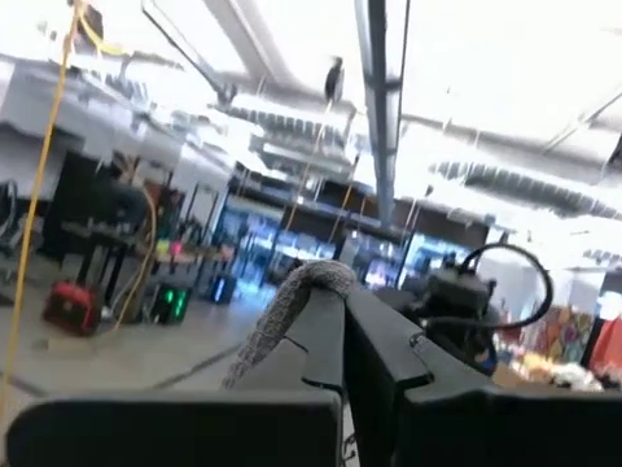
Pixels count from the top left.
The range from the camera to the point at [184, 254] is 5.4 m.
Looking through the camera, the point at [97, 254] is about 4.7 m away.
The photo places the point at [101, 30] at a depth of 4.1 m.
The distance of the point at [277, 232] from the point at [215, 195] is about 1.0 m.
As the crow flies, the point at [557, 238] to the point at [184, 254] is 4.4 m.
